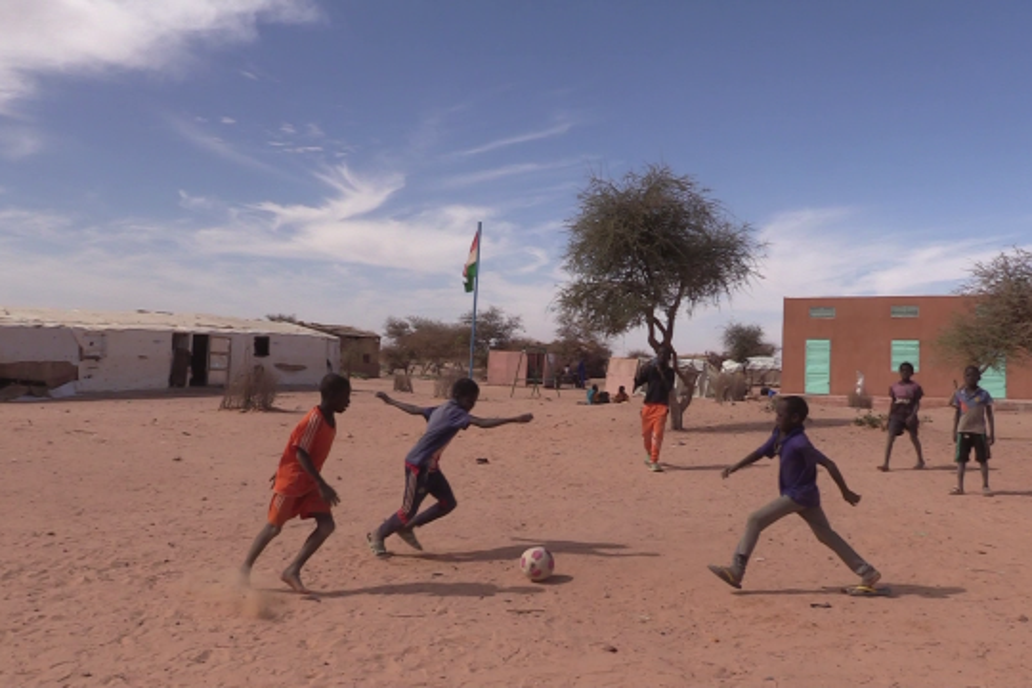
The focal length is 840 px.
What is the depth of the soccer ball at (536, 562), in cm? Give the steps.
Endpoints: (536, 546), (536, 582)
Physical size ≈ 25.8 cm
Size in the image = 582 - 546 = 36 px
Depth = focal length × physical size / size in the image = 840 × 25.8 / 36 = 602.0 cm
